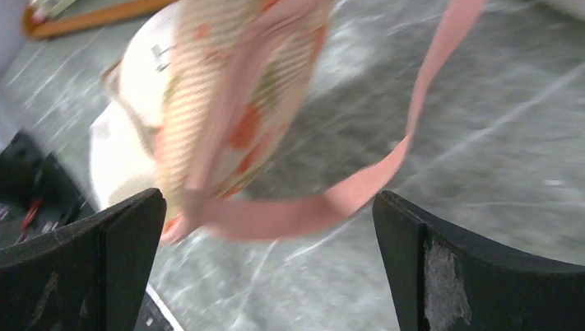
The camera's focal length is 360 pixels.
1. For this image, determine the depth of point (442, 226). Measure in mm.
100 mm, roughly.
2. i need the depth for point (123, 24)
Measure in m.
It's about 0.461 m away.
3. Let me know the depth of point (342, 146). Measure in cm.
28.5 cm, roughly.
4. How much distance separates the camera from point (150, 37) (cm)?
Roughly 37.7 cm.
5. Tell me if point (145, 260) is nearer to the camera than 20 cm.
Yes
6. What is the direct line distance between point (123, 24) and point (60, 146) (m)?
It comes to 0.180 m.
